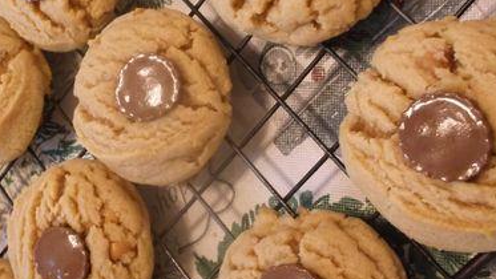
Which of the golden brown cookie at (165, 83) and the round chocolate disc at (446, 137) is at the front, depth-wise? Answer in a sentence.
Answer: Depth-wise, of the golden brown cookie at (165, 83) and the round chocolate disc at (446, 137), the nearer is the round chocolate disc.
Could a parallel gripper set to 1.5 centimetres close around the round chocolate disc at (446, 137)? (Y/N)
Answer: N
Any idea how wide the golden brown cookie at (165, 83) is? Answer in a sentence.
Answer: For the golden brown cookie at (165, 83), the width is 6.5 centimetres.
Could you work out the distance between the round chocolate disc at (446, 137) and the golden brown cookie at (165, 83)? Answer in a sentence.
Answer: A straight line from the round chocolate disc at (446, 137) to the golden brown cookie at (165, 83) would be 10.9 centimetres long.
